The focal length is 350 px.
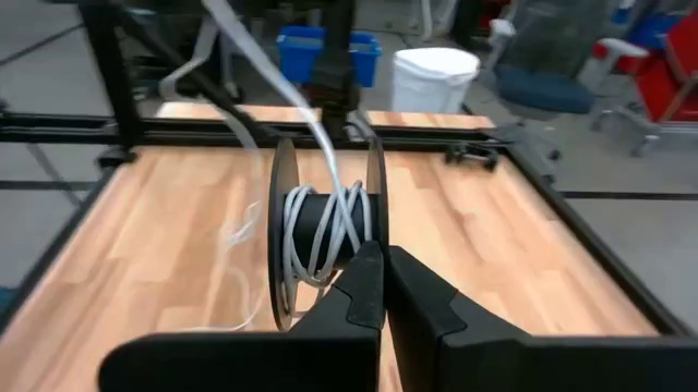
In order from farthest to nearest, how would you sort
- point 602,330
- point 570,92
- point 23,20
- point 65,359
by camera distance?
point 23,20 > point 570,92 > point 602,330 > point 65,359

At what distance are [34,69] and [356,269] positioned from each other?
350.2cm

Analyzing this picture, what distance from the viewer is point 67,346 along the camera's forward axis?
34.2cm

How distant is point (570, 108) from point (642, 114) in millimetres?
1313

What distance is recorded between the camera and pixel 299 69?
6.323ft

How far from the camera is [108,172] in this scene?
0.561m

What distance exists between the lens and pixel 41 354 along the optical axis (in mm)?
334

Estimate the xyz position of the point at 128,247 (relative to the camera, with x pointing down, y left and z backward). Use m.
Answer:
(0.063, 0.282, -0.445)

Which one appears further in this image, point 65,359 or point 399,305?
point 65,359

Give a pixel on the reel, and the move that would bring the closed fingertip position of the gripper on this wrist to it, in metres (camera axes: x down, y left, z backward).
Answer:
[326,235], offset (-0.005, 0.019, -0.014)

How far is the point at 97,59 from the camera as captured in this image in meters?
0.530

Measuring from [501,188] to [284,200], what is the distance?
593 millimetres

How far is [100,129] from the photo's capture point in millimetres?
628

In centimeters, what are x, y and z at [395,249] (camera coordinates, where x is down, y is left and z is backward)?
(1.5, -1.3, -10.0)

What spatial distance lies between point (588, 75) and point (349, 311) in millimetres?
2801

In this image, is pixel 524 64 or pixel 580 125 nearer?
pixel 524 64

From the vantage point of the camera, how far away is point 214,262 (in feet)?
1.447

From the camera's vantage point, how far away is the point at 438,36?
14.379 feet
